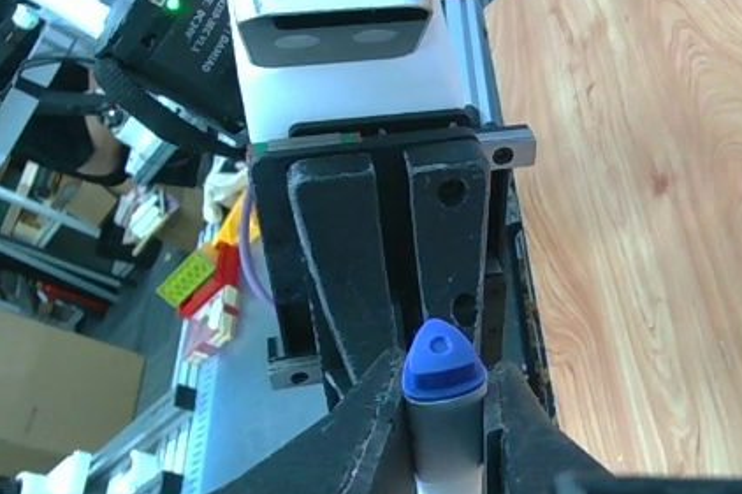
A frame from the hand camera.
In the real world, how wide is the small blue pen cap at x=443, y=368?
1. 2.3 centimeters
2. 4.4 centimeters
3. 8.3 centimeters
4. 1.2 centimeters
4
